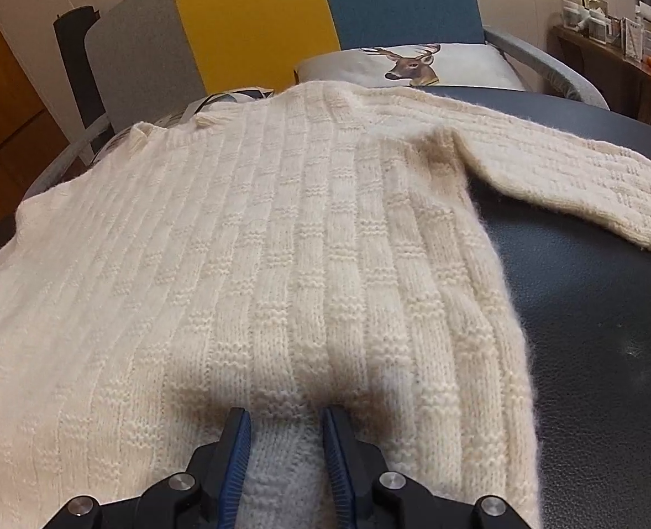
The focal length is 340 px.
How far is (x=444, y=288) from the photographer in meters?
0.13

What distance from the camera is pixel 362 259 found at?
0.480ft

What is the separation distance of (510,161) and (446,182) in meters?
0.07

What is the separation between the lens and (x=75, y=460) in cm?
9.2

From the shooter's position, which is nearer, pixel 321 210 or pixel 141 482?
pixel 141 482

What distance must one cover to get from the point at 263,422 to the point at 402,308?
65 mm

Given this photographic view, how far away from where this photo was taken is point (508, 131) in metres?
0.23

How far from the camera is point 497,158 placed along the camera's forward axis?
0.670 ft

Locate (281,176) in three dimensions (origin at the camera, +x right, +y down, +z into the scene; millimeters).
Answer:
(-27, -58, 214)

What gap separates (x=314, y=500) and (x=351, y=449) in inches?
0.93

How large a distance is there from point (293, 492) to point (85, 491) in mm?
87

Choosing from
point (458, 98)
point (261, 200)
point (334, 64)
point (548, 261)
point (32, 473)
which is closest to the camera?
point (32, 473)

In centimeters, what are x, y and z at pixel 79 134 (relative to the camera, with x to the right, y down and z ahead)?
(-109.5, -67.4, 117.8)

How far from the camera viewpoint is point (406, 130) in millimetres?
230

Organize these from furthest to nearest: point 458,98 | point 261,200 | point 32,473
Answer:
1. point 458,98
2. point 261,200
3. point 32,473

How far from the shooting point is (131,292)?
0.16 metres

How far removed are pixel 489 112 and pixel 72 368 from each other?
13.89 inches

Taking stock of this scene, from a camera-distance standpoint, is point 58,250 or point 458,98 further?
point 458,98

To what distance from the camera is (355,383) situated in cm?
10.5

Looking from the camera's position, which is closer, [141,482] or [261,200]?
[141,482]

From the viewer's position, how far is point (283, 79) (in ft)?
2.61

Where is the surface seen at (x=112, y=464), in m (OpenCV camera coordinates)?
(-0.081, 0.074, 0.093)

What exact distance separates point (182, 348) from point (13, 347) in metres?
0.16
